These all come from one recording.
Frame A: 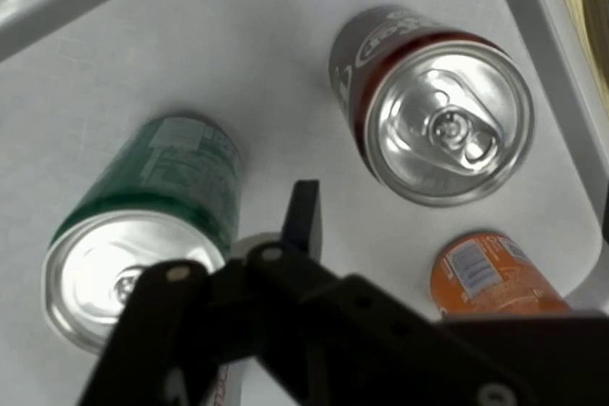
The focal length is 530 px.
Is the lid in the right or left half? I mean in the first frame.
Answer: right
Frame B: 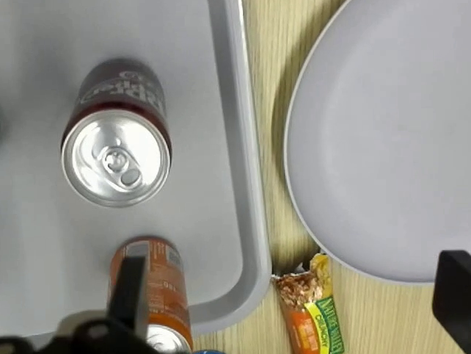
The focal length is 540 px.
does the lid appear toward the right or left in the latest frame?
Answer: left
